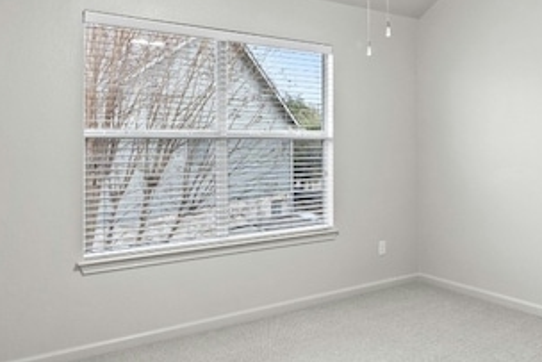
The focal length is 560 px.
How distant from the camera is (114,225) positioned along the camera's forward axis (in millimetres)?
3555

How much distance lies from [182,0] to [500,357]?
2.90 metres

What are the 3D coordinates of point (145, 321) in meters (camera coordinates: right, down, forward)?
(-0.75, 0.86, 3.62)

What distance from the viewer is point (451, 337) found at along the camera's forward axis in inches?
135

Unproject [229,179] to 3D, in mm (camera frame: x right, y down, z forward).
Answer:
(-270, -15, 3933)

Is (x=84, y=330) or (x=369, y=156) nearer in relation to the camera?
(x=84, y=330)

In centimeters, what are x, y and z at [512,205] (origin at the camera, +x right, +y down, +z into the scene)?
(177, 19, 390)

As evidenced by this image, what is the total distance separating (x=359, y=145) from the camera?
14.5 ft

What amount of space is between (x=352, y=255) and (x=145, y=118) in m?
1.92

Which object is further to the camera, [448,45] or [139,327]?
[448,45]

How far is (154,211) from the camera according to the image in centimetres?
367

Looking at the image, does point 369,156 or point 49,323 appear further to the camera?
point 369,156

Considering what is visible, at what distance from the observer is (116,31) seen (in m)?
3.49

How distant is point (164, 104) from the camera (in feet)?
12.0

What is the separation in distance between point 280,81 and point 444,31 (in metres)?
1.45

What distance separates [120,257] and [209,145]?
2.96 feet

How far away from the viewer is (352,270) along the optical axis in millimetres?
4444

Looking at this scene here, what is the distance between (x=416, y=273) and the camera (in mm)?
4794

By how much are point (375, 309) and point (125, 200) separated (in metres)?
1.90

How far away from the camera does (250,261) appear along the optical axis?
156 inches

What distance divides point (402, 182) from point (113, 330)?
98.1 inches
